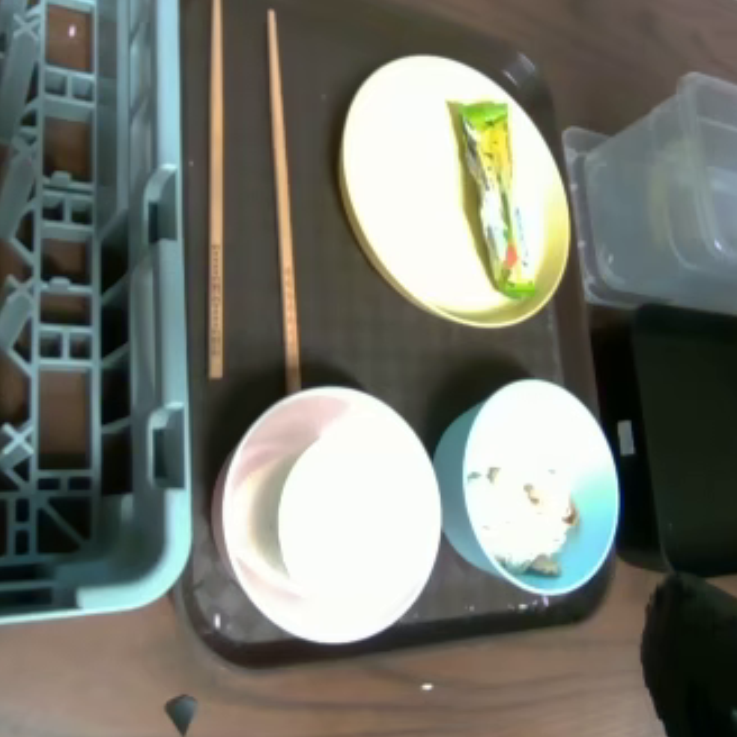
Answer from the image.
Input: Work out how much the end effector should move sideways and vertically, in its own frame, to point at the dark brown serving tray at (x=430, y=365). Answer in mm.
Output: 88 mm to the right / 132 mm down.
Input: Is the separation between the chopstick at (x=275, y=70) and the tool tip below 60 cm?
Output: Yes.
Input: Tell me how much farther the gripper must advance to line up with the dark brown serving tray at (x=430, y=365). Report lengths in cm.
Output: About 33 cm.
